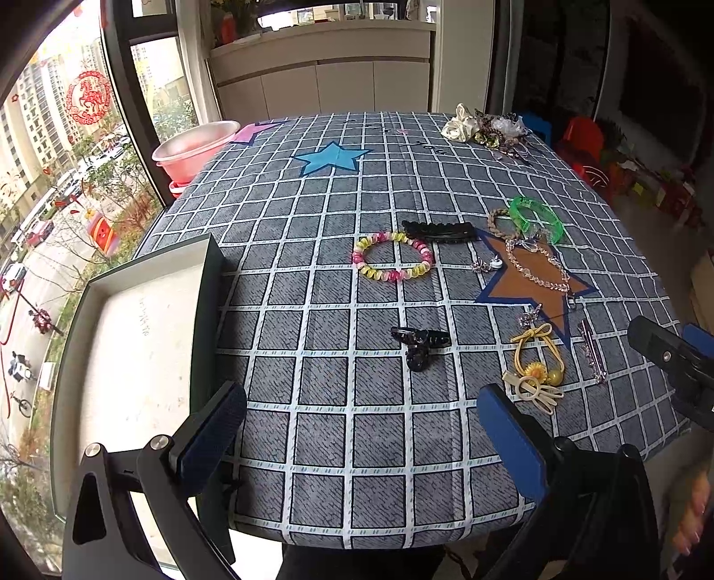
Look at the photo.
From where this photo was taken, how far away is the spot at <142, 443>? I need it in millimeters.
It's 148 mm away.

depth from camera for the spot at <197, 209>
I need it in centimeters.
32.9 cm or so.

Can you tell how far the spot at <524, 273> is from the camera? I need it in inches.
The spot at <524, 273> sits about 9.3 in away.

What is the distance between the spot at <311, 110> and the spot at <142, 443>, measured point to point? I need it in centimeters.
~153.1 cm

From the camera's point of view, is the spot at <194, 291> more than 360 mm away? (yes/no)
no

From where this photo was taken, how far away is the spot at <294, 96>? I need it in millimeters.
Roughly 1091 mm.

